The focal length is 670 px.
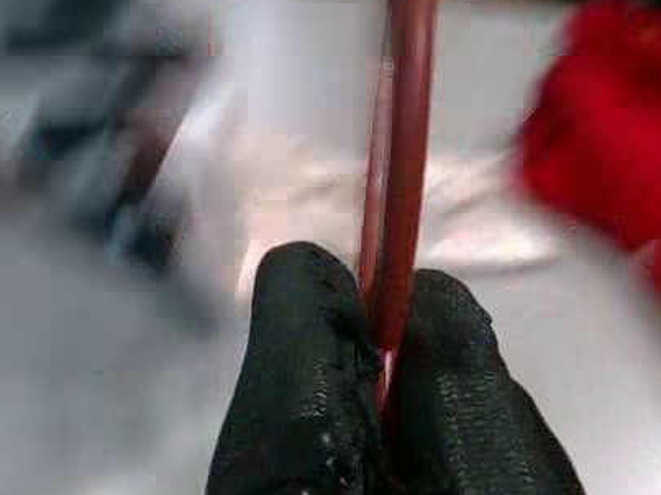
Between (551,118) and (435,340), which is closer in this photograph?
(435,340)

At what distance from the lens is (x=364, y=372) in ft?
0.219

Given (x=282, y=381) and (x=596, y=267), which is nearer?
(x=282, y=381)

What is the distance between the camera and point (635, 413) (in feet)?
0.817

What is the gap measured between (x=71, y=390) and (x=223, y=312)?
0.062m

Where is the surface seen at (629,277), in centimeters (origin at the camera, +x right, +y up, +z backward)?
(14.0, -1.4, -31.8)

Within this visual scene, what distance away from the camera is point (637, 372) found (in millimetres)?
267

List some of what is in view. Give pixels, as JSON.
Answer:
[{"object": "red hanger", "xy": [409, 90]}]

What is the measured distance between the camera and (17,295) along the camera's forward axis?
24.9 cm

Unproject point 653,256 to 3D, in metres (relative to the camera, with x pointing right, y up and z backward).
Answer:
(0.152, -0.004, -0.319)

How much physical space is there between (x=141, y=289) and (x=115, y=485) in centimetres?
8.5

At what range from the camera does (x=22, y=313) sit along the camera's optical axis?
0.242 metres

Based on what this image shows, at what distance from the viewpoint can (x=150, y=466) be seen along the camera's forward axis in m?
0.201

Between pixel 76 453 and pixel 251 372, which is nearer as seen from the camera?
pixel 251 372

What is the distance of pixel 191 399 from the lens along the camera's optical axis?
0.222m

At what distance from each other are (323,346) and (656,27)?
1.573ft

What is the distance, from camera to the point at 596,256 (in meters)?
0.330

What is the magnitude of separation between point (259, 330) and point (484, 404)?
2.4 centimetres
